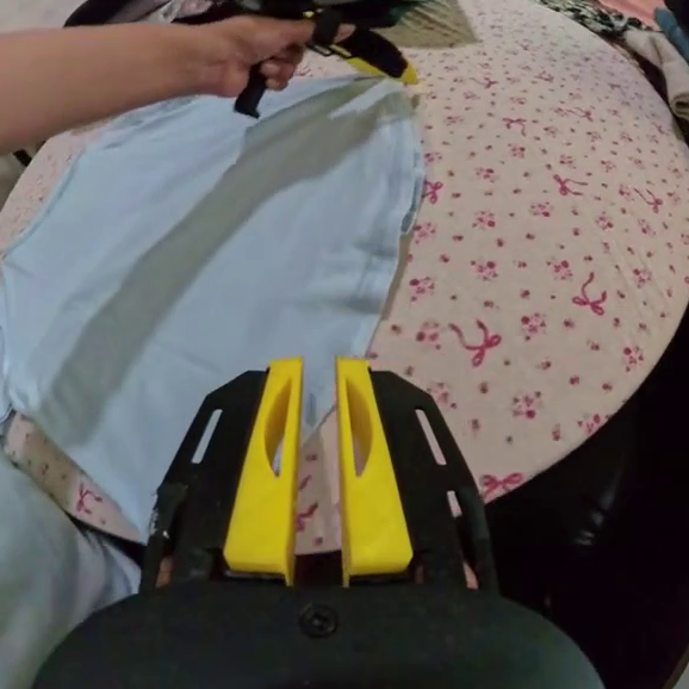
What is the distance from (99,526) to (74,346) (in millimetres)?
182

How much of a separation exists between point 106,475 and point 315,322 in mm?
210

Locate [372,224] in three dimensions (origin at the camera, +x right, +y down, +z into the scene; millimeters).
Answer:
(22, -93, 250)

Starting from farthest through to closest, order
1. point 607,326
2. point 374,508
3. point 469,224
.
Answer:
1. point 469,224
2. point 607,326
3. point 374,508

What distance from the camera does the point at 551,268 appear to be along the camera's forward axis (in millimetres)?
218

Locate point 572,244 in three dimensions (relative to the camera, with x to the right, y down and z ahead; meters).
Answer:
(0.178, -0.079, 0.222)

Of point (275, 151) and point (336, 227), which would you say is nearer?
point (336, 227)

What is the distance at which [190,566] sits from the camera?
0.052m

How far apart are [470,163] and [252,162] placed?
213 millimetres

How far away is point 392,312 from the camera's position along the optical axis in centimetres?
22.6

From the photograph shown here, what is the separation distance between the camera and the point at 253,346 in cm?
23.3

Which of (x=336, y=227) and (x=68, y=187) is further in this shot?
(x=68, y=187)

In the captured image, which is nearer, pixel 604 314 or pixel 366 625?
pixel 366 625

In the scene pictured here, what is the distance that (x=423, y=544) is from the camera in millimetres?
60

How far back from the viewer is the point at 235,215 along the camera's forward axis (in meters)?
0.285

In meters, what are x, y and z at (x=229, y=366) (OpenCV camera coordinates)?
(-0.083, 0.015, 0.231)

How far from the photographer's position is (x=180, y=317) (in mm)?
255

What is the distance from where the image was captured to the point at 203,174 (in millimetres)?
322

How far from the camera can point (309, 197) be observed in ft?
0.905

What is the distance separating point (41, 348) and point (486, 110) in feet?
1.843

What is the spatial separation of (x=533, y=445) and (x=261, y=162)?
1.118 ft

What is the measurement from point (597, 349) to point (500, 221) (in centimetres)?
12.0

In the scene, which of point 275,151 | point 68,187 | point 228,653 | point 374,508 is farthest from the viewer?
point 68,187
